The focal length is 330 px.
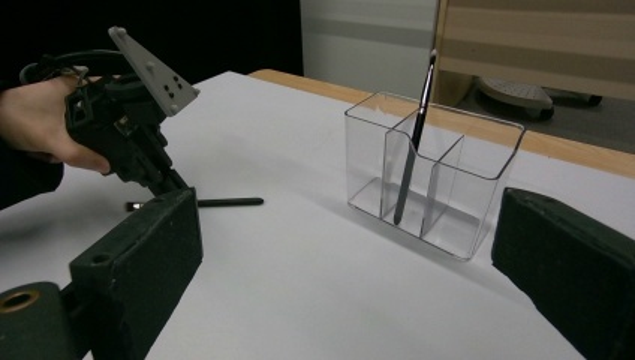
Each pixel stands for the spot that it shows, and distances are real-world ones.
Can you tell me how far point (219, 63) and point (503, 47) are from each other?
1.201 metres

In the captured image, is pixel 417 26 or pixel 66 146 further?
pixel 417 26

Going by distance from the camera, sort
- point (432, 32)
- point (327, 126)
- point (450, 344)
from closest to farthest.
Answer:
point (450, 344) < point (327, 126) < point (432, 32)

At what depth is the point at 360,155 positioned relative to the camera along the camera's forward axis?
0.287m

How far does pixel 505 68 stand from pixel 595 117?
738 mm

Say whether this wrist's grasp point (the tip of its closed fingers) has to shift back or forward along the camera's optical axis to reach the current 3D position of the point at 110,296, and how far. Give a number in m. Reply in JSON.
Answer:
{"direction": "back", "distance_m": 0.055}

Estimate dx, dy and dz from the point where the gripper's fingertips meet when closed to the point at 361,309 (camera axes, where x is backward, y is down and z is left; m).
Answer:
(-0.126, 0.089, -0.024)

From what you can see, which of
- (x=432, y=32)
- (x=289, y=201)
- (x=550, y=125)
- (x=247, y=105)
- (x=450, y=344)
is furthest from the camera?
(x=550, y=125)

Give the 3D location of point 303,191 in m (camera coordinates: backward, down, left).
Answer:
(-0.355, 0.013, 0.015)

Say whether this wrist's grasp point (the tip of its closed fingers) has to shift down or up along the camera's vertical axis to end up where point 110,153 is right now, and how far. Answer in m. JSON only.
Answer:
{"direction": "up", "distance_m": 0.028}

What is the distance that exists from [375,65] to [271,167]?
1.373 m

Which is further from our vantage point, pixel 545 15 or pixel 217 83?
pixel 545 15

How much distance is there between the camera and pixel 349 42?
163.0 cm

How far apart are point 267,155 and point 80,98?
0.208m

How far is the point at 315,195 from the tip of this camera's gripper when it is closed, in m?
0.235

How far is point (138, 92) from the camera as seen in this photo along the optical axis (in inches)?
9.91

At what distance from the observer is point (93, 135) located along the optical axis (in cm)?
25.8

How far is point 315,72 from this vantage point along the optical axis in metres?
1.858

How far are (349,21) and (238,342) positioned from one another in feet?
5.336

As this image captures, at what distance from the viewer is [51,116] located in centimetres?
25.8

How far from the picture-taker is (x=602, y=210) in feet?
0.989

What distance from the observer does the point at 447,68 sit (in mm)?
1434

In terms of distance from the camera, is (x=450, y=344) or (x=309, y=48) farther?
(x=309, y=48)

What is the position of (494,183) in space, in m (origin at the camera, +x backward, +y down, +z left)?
(-0.214, 0.003, -0.118)

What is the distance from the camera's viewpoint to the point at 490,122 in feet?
0.820

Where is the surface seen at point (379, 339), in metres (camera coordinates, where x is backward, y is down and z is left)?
(-0.219, 0.108, -0.042)

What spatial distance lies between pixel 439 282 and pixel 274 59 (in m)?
1.558
